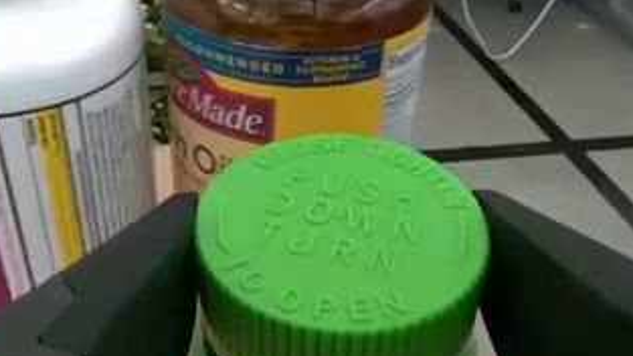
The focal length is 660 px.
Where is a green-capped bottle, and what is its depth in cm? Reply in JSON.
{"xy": [340, 284], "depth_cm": 8.6}
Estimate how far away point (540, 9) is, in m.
2.917
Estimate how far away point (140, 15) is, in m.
0.165
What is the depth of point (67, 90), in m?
0.146
